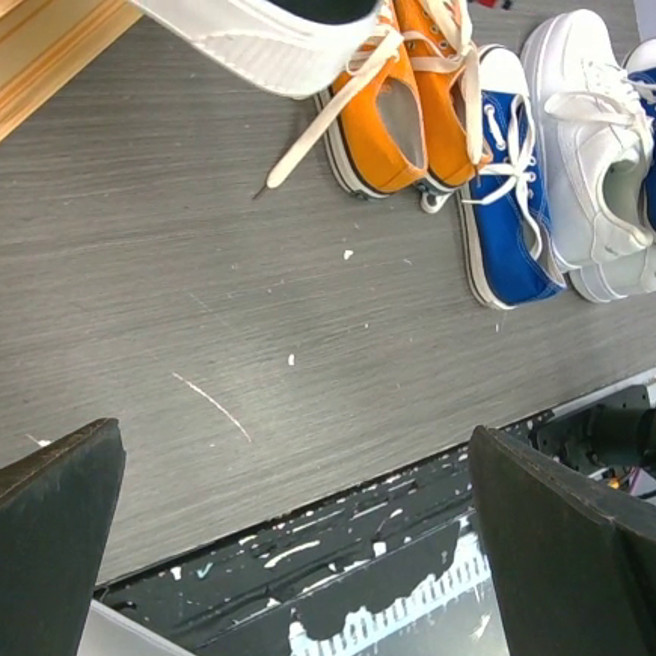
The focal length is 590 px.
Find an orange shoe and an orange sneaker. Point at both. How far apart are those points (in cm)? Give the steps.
Orange shoe: pixel (368, 116), depth ≈ 46.2 cm
Orange sneaker: pixel (435, 26), depth ≈ 49.3 cm
Difference in the image plane ≈ 10.8 cm
Depth difference = 49.3 - 46.2 = 3.1 cm
Distance = sqrt(difference in the image plane^2 + depth difference^2) = sqrt(10.8^2 + 3.1^2) = 11.2 cm
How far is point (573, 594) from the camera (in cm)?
9.4
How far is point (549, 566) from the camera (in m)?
0.102
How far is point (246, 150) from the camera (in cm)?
46.4
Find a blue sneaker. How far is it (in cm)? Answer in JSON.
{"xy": [505, 217], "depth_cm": 54.3}
